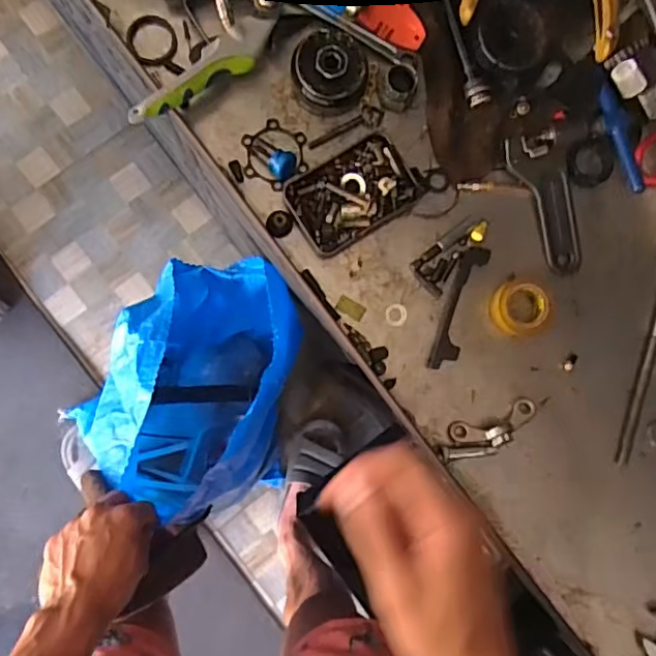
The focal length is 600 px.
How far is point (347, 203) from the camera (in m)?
0.420
